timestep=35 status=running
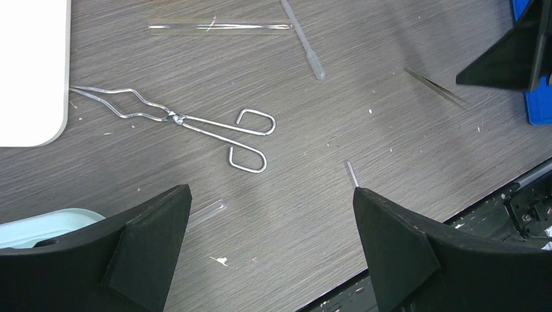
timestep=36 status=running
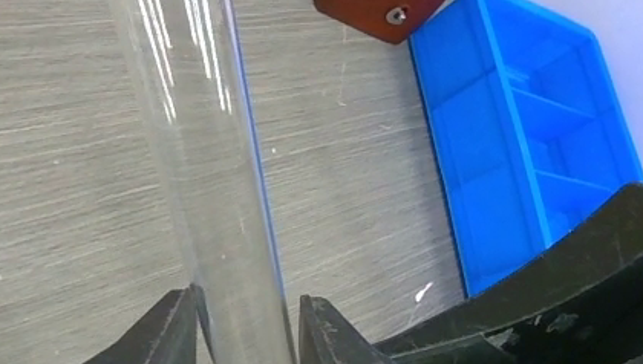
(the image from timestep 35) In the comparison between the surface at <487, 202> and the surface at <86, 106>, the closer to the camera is the surface at <86, 106>.
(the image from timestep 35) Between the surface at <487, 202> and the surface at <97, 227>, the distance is 51 cm.
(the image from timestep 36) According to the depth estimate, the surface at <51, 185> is 37 cm from the camera.
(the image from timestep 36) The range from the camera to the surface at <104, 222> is 38 cm.
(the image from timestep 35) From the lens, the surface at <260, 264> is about 34 cm away.
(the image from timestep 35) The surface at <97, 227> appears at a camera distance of 9 cm.
